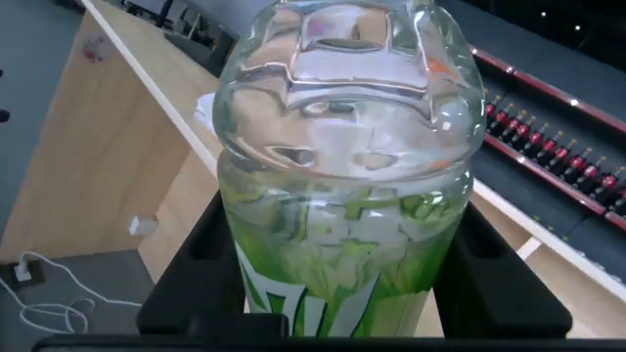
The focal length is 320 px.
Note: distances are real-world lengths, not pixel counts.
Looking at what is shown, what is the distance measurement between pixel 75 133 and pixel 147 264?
0.648 m

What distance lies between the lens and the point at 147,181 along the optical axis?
4.107 feet

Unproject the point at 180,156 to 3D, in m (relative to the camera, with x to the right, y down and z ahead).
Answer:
(-0.536, -0.067, 1.280)

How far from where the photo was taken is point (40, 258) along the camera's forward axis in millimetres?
1186

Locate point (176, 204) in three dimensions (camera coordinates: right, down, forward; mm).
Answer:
(-578, 130, 1341)

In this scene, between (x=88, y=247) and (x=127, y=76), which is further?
(x=88, y=247)

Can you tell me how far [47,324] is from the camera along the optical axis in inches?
41.56

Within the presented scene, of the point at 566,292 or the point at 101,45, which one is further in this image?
the point at 101,45

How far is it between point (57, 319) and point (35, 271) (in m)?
0.216

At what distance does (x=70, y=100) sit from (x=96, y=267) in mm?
717

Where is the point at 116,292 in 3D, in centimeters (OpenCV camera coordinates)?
(-78.2, 47.0, 125.8)

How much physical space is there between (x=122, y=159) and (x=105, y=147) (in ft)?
0.254

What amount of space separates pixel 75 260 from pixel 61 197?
33.7 cm

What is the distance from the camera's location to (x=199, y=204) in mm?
1260

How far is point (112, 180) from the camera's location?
1165 millimetres

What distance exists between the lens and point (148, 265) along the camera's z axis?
138.3 centimetres

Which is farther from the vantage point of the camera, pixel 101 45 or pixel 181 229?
pixel 181 229

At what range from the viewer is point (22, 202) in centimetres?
103.0

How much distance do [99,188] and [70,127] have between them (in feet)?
0.842

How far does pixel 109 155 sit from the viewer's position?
43.58 inches

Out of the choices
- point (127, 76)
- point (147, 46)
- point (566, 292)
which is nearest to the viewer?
point (566, 292)

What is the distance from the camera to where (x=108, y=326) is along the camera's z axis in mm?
1133

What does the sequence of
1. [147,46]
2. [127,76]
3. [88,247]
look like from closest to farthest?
[147,46]
[127,76]
[88,247]
